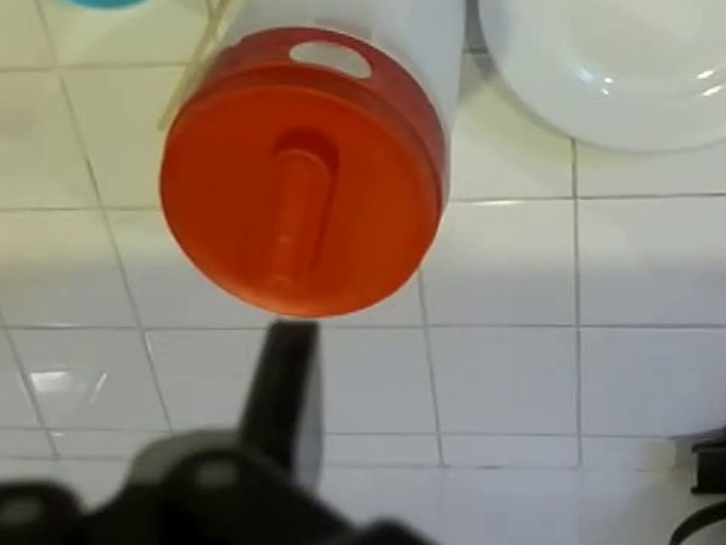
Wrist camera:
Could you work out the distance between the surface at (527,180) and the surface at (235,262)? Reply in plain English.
The straight-line distance between the surface at (527,180) and the surface at (235,262) is 0.305 metres.
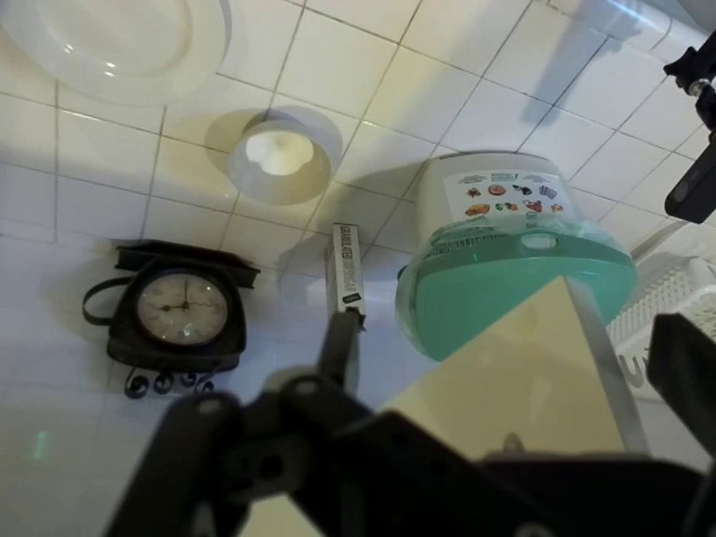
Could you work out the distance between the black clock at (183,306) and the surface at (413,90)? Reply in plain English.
The straight-line distance between the black clock at (183,306) and the surface at (413,90) is 0.455 metres.
